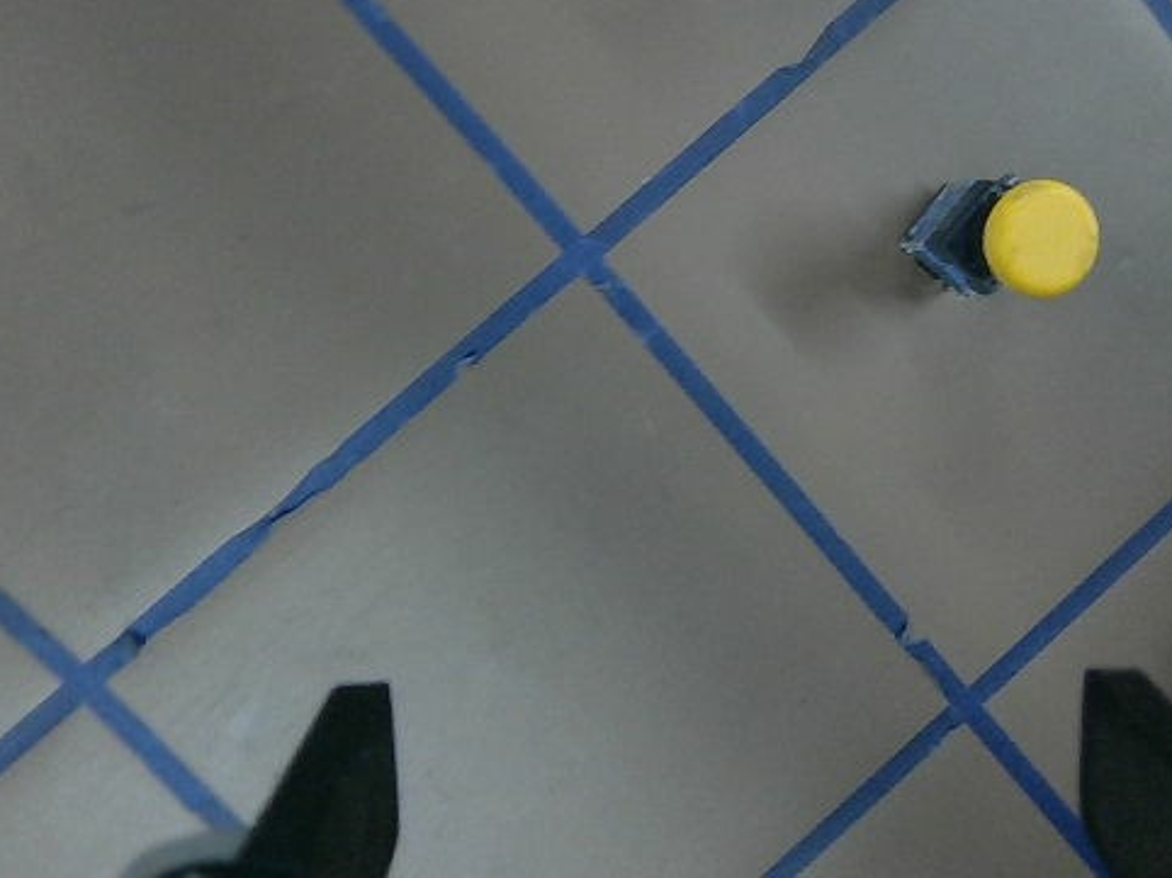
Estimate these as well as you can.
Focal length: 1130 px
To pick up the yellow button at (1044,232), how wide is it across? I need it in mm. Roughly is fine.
Around 36 millimetres.
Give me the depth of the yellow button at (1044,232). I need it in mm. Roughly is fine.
Around 362 millimetres.
